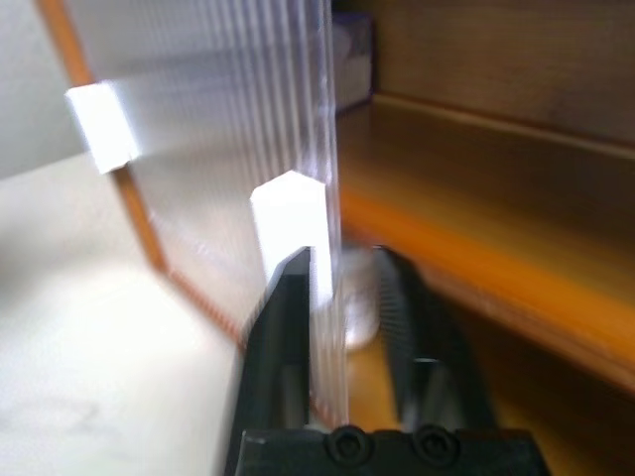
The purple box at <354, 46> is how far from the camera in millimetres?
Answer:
317 mm
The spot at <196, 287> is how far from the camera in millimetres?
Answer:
352 mm
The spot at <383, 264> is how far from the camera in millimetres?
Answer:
103 mm
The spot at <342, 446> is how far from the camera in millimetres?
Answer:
64 mm
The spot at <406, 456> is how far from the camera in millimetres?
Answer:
62 mm
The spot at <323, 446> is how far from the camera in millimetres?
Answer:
62 mm
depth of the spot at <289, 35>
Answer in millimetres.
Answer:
122 mm
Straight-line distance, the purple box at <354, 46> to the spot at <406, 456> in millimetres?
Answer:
320 mm
